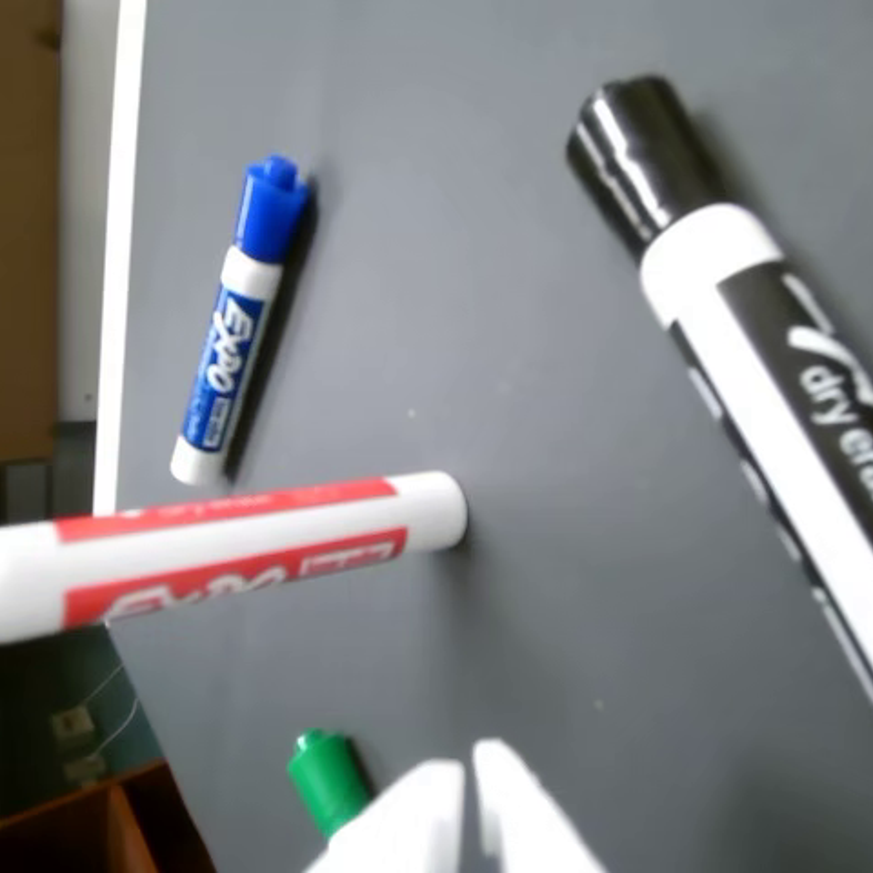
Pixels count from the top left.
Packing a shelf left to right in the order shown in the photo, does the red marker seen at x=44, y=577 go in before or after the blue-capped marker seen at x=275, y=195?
before
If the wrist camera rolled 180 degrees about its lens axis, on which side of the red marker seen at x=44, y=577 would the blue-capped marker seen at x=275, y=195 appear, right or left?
left
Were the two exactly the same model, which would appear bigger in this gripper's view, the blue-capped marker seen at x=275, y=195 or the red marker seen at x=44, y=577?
the red marker
